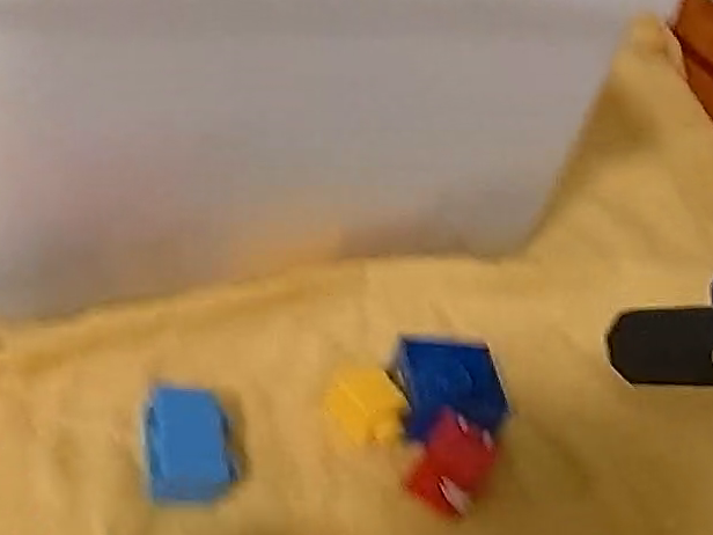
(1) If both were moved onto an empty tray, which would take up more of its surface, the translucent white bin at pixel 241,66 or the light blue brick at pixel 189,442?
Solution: the translucent white bin
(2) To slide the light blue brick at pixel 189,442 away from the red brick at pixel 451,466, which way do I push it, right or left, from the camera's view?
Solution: left
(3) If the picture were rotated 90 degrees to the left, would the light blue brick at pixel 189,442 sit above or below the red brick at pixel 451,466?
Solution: below
